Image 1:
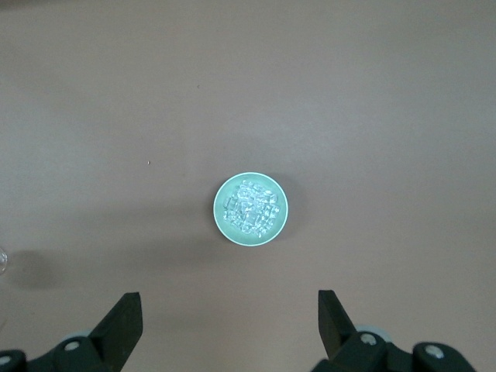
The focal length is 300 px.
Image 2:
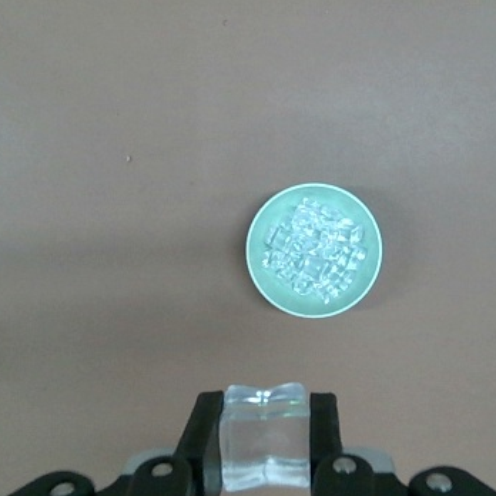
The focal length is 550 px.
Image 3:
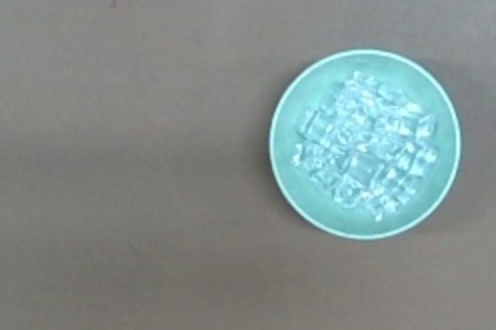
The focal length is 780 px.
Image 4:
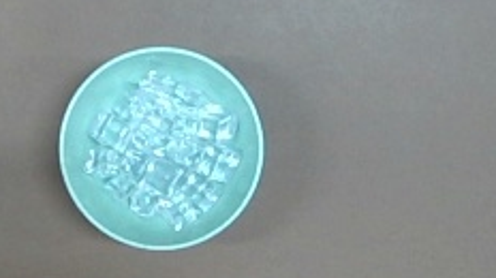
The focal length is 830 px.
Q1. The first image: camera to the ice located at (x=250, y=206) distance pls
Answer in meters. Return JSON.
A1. {"estimate_m": 0.569}

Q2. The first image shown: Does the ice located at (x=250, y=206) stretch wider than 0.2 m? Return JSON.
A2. {"estimate": false}

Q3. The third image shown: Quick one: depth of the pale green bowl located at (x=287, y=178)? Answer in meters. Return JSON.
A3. {"estimate_m": 0.568}

